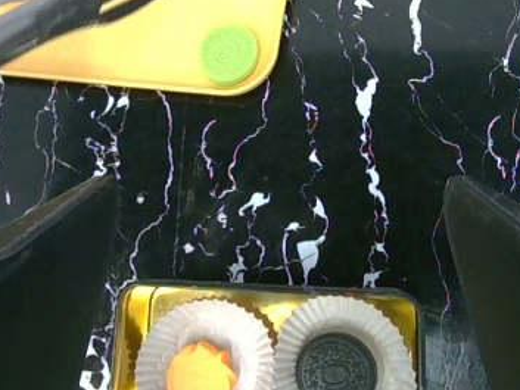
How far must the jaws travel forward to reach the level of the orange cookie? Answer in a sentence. Projected onto the approach axis, the distance from the fingertips to the orange cookie comes to 2.0 centimeters.
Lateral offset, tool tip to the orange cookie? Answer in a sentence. To line the gripper up with the orange cookie, it needs to move 5.0 centimeters to the left.
